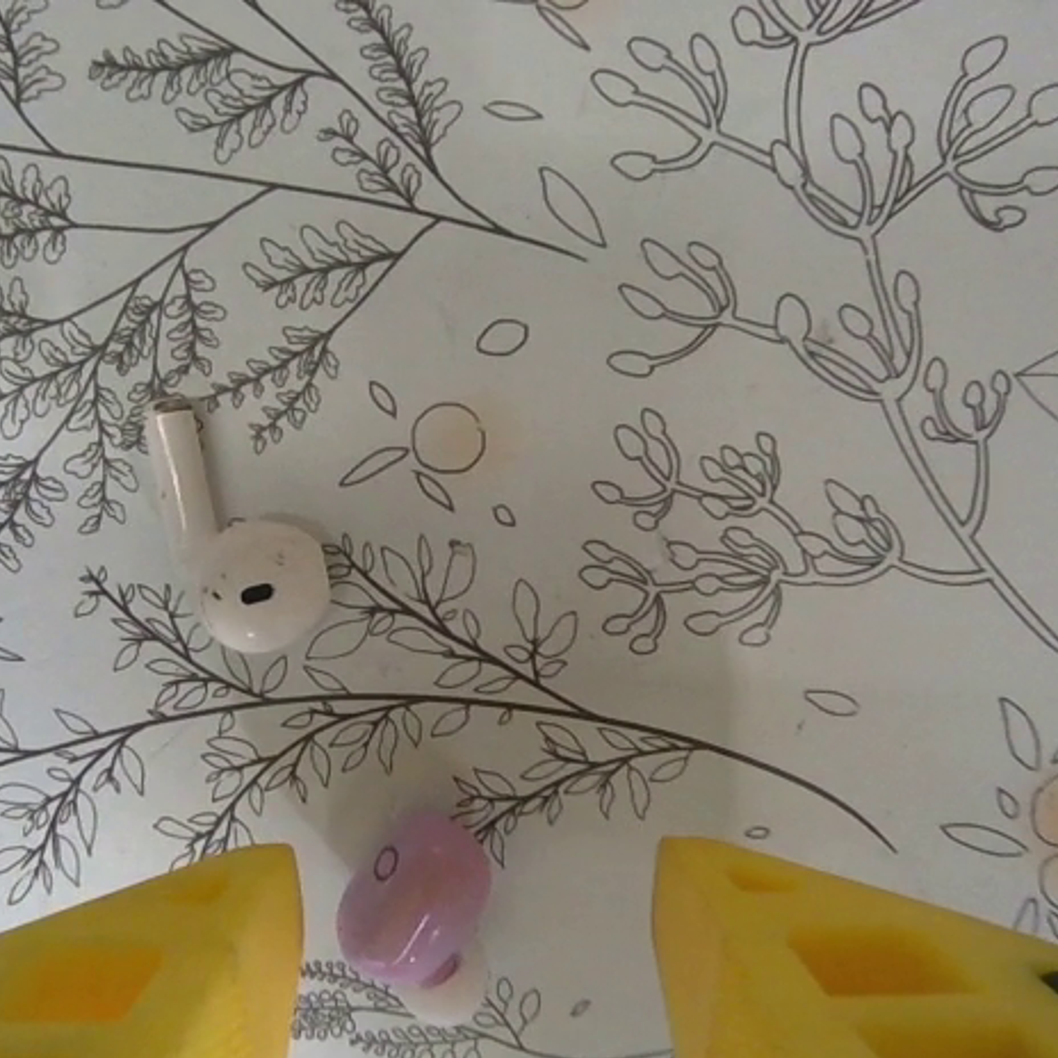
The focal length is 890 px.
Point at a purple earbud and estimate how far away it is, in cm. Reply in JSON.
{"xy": [427, 904], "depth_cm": 11.0}
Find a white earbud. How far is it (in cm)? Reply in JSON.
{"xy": [245, 559], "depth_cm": 10.2}
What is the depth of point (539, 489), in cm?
11.1
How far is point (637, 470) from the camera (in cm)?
11.0
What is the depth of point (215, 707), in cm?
11.7
